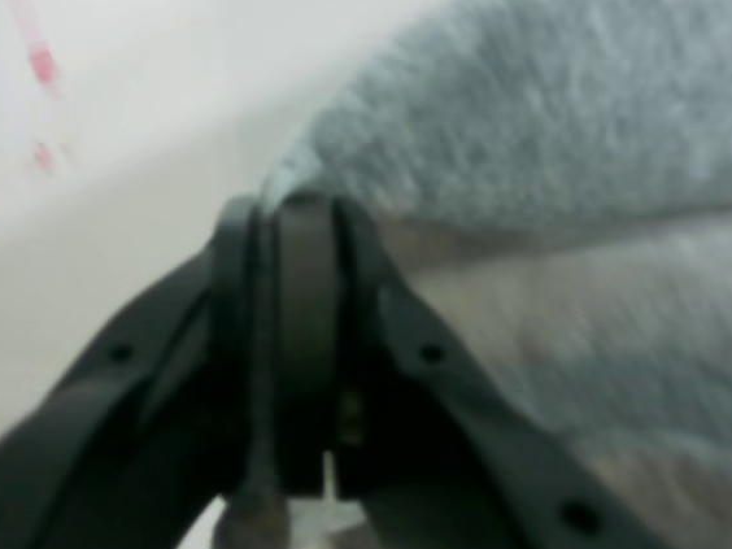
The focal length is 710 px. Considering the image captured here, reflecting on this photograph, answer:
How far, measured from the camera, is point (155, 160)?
10.26 inches

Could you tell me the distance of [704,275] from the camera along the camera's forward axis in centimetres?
21.6

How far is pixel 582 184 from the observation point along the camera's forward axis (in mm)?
216

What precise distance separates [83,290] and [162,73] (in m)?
0.09

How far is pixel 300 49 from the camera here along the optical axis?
250 mm

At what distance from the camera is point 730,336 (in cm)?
21.1

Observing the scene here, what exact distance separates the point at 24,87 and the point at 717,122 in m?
0.24

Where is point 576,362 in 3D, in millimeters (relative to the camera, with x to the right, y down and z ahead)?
(60, 26, 213)

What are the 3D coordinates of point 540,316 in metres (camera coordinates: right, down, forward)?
(0.050, 0.012, 0.215)

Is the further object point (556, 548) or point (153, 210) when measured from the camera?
point (153, 210)

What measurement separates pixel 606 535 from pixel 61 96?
26.4 centimetres

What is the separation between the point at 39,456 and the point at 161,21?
0.750 ft

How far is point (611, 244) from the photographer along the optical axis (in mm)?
218

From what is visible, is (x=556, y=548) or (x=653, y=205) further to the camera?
(x=653, y=205)

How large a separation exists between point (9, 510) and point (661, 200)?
0.21 m

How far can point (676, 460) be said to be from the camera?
208mm

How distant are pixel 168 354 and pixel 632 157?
175 mm

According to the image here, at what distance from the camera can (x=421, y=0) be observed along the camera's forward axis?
0.794 ft

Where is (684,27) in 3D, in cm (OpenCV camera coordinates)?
(9.1, -7.1, 21.6)

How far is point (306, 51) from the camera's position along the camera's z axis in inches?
9.83
